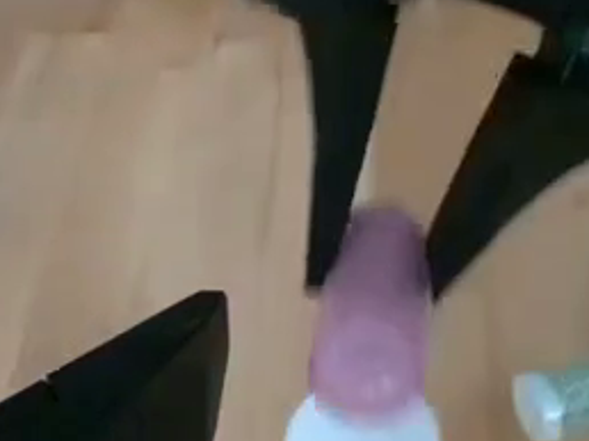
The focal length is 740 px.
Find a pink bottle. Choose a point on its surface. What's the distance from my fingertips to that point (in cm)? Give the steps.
Where the fingertips would meet: pixel (427, 332), depth ~ 11.0 cm
Pink bottle: pixel (380, 268), depth ~ 18.1 cm
Forward = object depth - fingertip depth = 18.1 - 11.0 = 7.1 cm
Right of the fingertips ~ -0.5 cm
Down from the fingertips ~ -0.3 cm
Total distance = sqrt(forward**2 + right**2 + down**2) = sqrt(7.1**2 + (-0.5)**2 + (-0.3)**2) = 7.1 cm
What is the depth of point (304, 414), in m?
0.22
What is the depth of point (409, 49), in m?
0.40
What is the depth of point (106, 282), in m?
0.32
